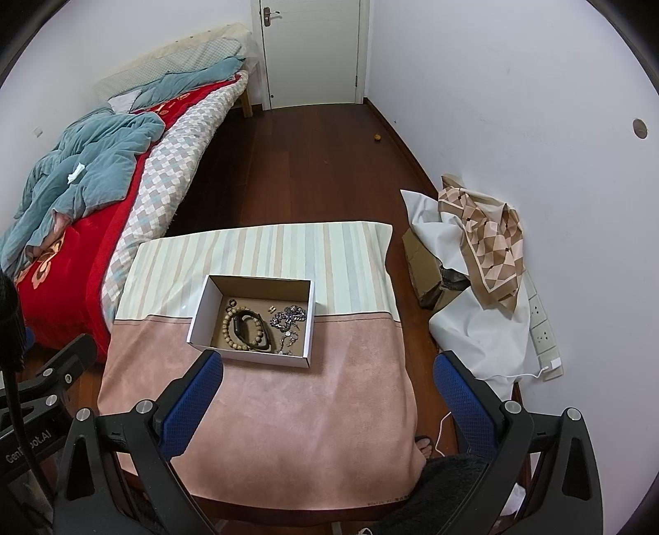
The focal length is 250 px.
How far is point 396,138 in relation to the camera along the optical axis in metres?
1.526

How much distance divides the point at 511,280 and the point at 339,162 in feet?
3.871

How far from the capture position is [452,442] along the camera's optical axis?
0.651 m

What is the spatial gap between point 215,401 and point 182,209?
4.058ft

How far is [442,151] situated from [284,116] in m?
1.454

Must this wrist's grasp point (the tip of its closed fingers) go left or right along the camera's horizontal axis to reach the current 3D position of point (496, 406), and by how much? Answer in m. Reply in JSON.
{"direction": "right", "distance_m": 0.057}

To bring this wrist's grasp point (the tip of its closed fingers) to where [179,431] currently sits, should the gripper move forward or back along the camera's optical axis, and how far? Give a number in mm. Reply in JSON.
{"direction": "back", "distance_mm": 65}

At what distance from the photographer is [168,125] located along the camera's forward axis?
32.85 inches

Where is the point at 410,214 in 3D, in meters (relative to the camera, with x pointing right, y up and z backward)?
(0.323, 0.256, -0.939)

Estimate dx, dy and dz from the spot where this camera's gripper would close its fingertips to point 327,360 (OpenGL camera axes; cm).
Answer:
(-0.1, -9.2, -26.2)

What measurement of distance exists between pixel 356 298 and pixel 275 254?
0.602ft

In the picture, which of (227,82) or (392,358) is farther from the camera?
(227,82)

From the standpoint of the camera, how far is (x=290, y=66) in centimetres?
158.3

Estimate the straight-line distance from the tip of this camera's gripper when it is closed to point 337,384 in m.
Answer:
0.273

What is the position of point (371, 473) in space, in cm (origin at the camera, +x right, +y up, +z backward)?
(6.6, -29.0, -29.4)

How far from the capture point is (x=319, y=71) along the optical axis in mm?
1667

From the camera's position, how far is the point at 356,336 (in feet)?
1.352

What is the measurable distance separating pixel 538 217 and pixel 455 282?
0.358m

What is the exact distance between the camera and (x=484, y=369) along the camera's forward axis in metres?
0.598

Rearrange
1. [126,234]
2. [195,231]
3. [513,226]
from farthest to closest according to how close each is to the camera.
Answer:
[195,231]
[513,226]
[126,234]

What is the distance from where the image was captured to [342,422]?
33.9cm

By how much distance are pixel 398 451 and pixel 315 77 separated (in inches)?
98.21

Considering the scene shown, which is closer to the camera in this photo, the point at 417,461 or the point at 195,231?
the point at 417,461

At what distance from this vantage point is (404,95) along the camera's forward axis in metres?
1.231

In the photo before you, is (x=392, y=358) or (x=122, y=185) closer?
(x=392, y=358)

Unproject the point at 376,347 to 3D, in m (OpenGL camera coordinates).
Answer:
(0.080, -0.111, -0.402)

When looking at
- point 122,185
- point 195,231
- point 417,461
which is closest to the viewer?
point 417,461
